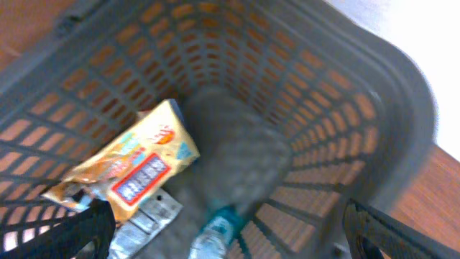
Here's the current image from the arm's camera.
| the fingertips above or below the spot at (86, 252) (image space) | above |
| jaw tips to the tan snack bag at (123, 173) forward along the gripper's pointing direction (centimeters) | 21 |
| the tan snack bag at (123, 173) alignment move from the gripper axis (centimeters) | left by 16, down by 14 |
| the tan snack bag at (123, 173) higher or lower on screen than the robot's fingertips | higher |
